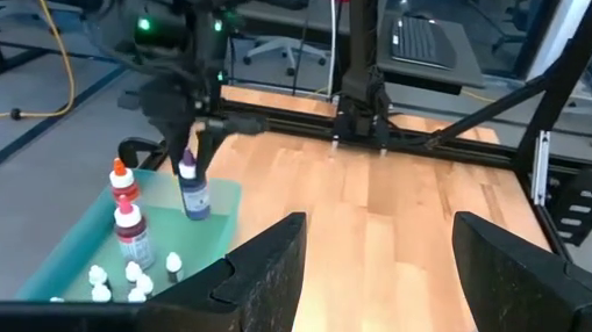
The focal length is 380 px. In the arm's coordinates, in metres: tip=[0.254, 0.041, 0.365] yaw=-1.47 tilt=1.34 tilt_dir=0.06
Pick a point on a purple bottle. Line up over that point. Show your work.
Purple bottle: pixel (191, 192)
Where the gripper would land: below the image
Offset right in the image ≈ -0.174 m
Offset up in the image ≈ 0.313 m
Image right, in the arm's axes = (cos(yaw), sin(yaw)) = (cos(-1.47), sin(-1.47)) = (0.101, -0.995)
Image up, in the arm's axes = (-sin(yaw), cos(yaw)) = (0.995, 0.101)
Move = offset right × image right + offset up × image up = -0.174 × (0.101, -0.995) + 0.313 × (0.995, 0.101) = (0.294, 0.205) m
Goal = tip + move = (0.254, 0.041) + (0.294, 0.205) = (0.548, 0.246) m
Distance to move = √(0.294² + 0.205²) = 0.358 m
Lined up before the move (within 0.02 m)? 0.358 ≥ 0.02, so no
